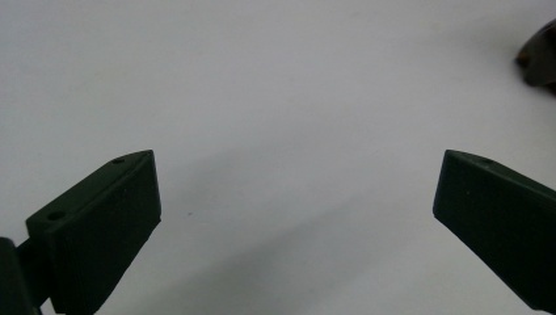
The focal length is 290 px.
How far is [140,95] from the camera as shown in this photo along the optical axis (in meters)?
0.185

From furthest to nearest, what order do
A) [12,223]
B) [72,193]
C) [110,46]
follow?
[110,46], [12,223], [72,193]

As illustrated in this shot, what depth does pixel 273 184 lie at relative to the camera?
169mm

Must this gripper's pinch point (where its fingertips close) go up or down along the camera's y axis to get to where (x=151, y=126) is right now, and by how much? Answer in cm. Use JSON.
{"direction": "up", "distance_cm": 2.7}

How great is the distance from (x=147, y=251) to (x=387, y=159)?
6.02 inches

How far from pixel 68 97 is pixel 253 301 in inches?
6.52

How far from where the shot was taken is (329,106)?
0.662ft

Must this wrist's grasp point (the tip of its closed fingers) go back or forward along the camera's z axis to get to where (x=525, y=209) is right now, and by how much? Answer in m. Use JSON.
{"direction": "back", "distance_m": 0.046}

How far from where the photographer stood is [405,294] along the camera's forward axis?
151 millimetres

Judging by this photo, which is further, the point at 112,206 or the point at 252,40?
the point at 252,40

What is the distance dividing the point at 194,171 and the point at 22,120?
0.106m

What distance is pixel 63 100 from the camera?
176 mm

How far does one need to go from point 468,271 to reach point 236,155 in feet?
0.493

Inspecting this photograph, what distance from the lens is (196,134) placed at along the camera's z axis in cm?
17.8

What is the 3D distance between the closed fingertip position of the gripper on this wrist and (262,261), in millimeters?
61

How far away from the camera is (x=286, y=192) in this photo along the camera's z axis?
0.168 m

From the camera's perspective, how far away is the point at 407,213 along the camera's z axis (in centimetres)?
17.3

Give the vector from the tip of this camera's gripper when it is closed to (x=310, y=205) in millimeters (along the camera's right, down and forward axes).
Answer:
(9, 20, 53)

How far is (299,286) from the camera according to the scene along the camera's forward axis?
14.6 centimetres

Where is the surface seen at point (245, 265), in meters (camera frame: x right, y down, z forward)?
(-0.017, 0.056, 0.147)

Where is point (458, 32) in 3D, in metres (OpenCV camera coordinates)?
(0.168, -0.117, 0.263)

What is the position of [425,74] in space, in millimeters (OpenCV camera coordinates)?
(120, -68, 231)

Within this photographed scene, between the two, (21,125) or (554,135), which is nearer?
(21,125)

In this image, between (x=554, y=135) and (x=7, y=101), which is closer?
(x=7, y=101)

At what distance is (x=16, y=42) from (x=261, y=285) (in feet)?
0.739

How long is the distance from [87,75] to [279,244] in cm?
16.6

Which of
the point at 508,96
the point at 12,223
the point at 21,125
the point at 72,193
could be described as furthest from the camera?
the point at 508,96
